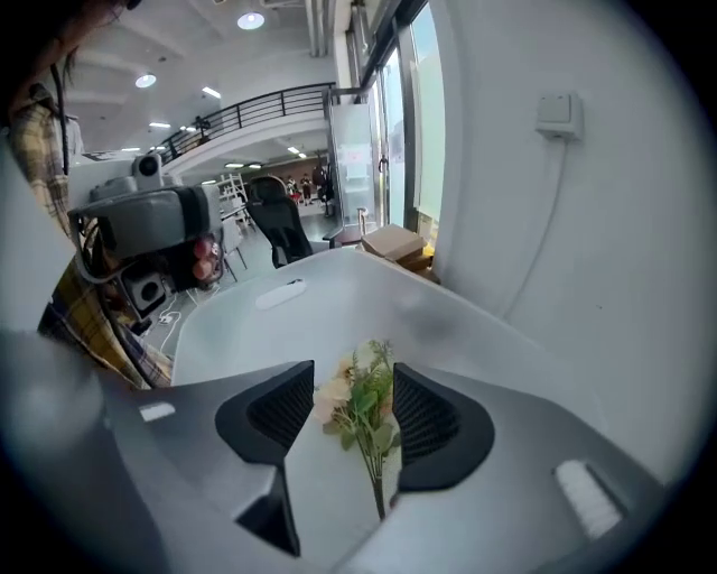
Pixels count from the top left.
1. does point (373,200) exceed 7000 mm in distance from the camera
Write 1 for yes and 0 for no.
0
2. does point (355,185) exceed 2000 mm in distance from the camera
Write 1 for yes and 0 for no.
1
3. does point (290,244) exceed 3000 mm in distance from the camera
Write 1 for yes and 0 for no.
0
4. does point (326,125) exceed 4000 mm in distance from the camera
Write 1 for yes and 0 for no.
0
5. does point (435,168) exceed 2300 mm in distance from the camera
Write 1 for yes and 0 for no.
0
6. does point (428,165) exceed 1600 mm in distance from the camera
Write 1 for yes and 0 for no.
0
